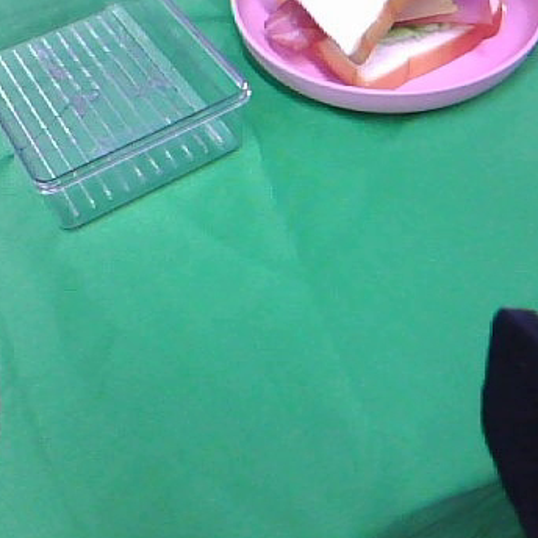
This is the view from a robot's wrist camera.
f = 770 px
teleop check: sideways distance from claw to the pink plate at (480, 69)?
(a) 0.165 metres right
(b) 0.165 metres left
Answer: a
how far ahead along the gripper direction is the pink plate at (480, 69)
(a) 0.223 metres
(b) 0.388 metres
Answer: b
